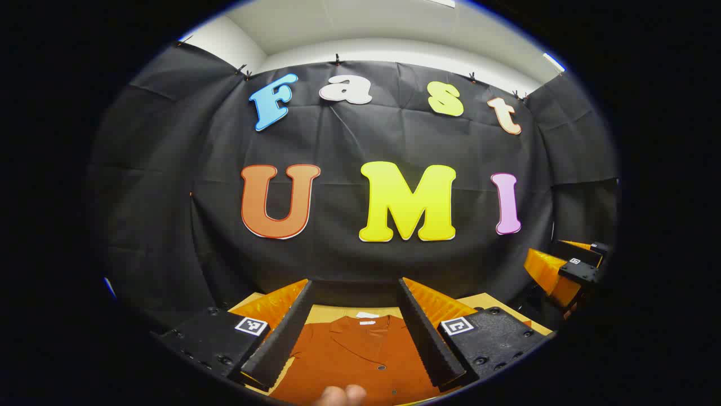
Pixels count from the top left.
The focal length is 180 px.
Question: I'm wondering how far point 388,170 is from point 485,153. (in mm) Digits only.
Answer: 447

Question: What depth would a depth sensor at the camera report for point 272,182, in mm? Digits only.
Answer: 586

Question: Depth check: which is nearer the camera, point 485,153 or point 434,317?
Answer: point 434,317

